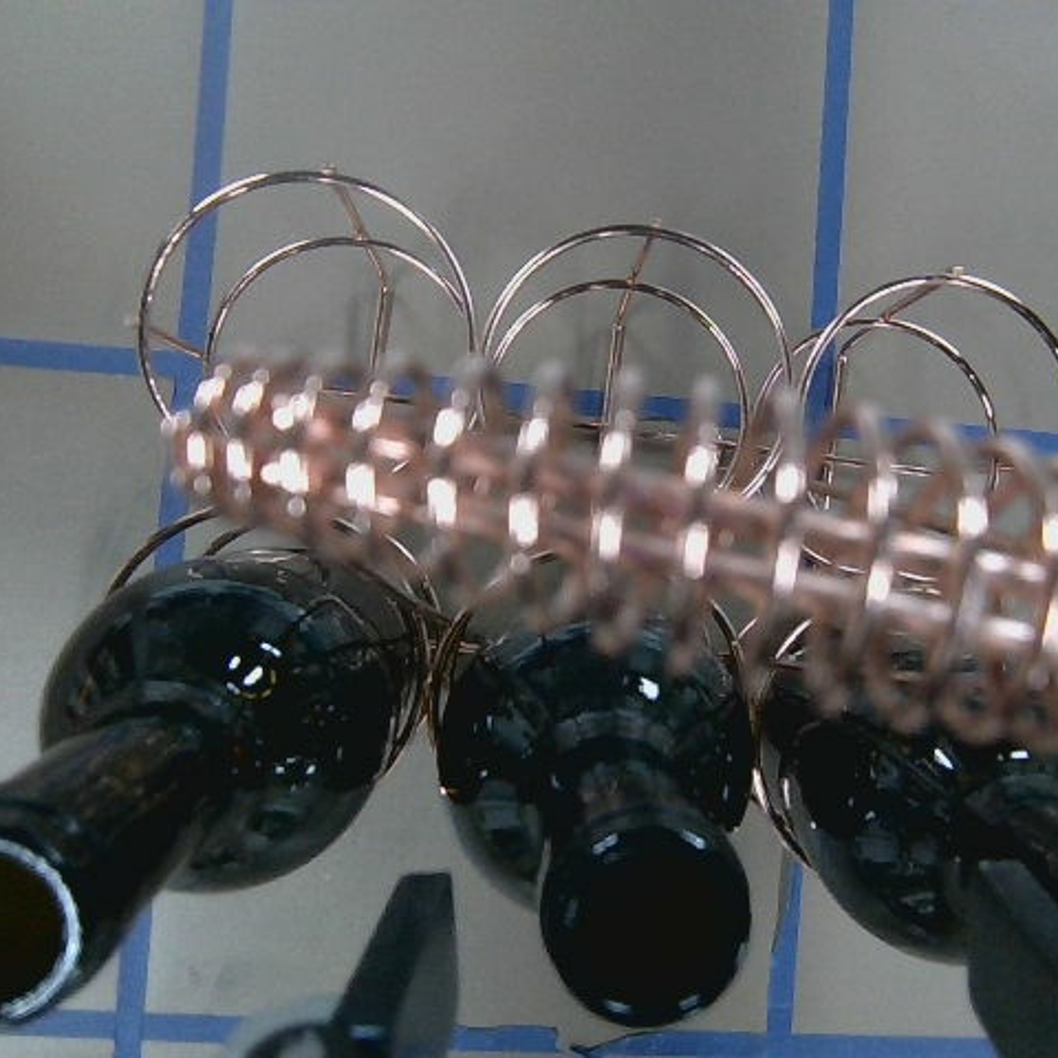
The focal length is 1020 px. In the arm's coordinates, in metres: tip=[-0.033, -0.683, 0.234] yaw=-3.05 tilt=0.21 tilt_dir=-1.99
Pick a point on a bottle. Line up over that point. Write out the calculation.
Bottle: pixel (232, 699)
Where the gripper would land: (708, 905)
Error right in the picture ≈ -0.081 m
Error up in the picture ≈ 0.032 m
Picture right, in the arm's axes = (cos(yaw), sin(yaw)) = (cos(-3.05), sin(-3.05)) = (-0.996, -0.091)
Picture up, in the arm's axes = (-sin(yaw), cos(yaw)) = (0.091, -0.996)
Move = error right × picture right + error up × picture up = -0.081 × (-0.996, -0.091) + 0.032 × (0.091, -0.996) = (0.084, -0.025) m
Goal = tip + move = (-0.033, -0.683) + (0.084, -0.025) = (0.051, -0.708) m
Distance to move = √(0.084² + (-0.025)²) = 0.088 m
Lined up already (within 0.02 m)? 0.088 ≥ 0.02, so no
